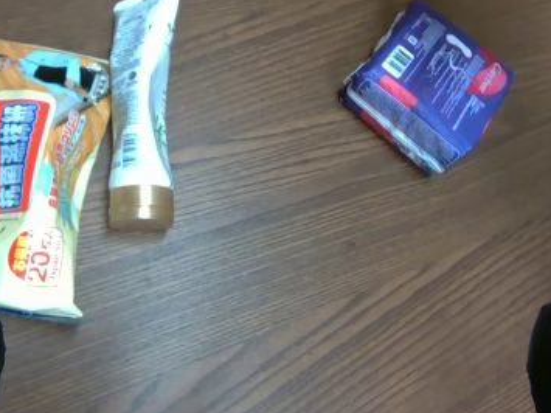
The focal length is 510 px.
Question: Please say whether the tube seen at 140,183 lies to the right of the robot's hand. (yes/no)
Answer: No

Question: If the end effector travels 50 centimeters straight along where it's pointed, does it stop short of the tube seen at 140,183? (yes/no)
Answer: No

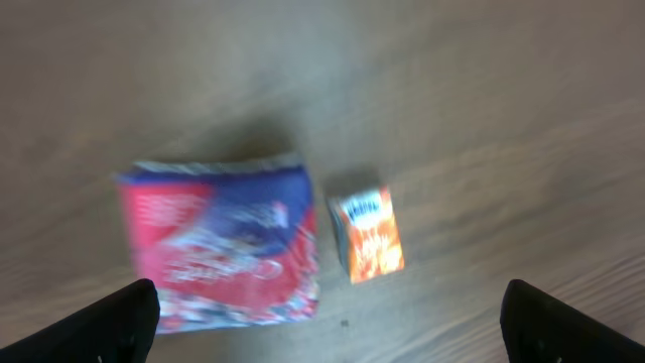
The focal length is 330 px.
Question: Please say whether the orange-and-white packet seen at 370,251 lies to the right of the robot's hand. (yes/no)
Answer: Yes

Question: If the end effector travels 30 centimeters straight along where it's pointed, does it stop short of the orange-and-white packet seen at 370,251? (yes/no)
Answer: No

